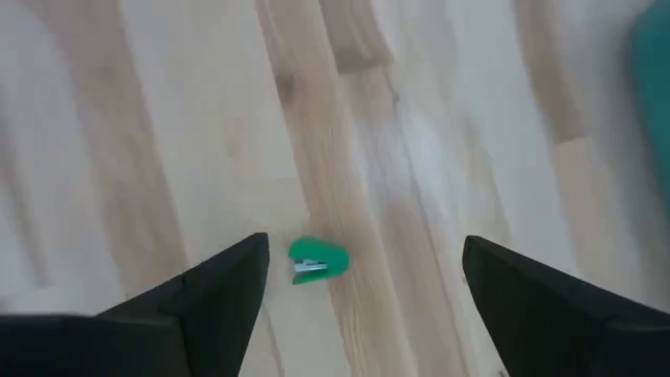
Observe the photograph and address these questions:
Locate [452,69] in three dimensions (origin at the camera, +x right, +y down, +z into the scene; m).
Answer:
(0.080, -0.085, 0.237)

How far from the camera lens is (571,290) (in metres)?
0.07

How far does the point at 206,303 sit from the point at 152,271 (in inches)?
7.48

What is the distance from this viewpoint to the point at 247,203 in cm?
23.0

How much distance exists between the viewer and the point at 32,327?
0.115ft

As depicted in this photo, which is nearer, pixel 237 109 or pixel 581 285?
pixel 581 285

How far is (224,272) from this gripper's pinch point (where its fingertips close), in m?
0.05

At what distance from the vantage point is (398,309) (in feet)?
0.77

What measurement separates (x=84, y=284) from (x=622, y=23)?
0.41 meters

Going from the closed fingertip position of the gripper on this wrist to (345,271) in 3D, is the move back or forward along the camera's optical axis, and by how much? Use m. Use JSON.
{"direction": "forward", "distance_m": 0.123}

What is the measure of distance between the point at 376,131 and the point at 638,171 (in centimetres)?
19.1

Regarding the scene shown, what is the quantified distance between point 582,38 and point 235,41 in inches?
9.67

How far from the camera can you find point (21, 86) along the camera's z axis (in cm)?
22.4

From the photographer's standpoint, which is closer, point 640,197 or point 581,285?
point 581,285

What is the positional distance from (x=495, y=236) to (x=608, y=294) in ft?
0.60

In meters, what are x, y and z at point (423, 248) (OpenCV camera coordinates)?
(0.059, 0.040, 0.235)

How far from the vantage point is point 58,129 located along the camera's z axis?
0.22m

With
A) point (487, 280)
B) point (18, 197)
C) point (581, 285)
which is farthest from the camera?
point (18, 197)

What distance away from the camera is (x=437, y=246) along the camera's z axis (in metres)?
0.23

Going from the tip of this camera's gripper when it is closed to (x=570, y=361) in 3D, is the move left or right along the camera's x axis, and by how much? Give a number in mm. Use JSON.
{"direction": "right", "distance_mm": 34}

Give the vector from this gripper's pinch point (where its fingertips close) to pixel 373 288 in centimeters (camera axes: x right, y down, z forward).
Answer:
(1.4, 4.8, 12.4)

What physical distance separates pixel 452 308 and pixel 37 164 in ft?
0.97

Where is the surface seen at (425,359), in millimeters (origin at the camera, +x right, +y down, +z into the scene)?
(61, 116, 234)

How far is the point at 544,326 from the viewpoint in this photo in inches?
2.76

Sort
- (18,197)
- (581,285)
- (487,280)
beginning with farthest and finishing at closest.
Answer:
(18,197), (487,280), (581,285)

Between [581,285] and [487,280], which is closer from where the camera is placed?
[581,285]

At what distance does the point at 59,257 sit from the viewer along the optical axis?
0.22m
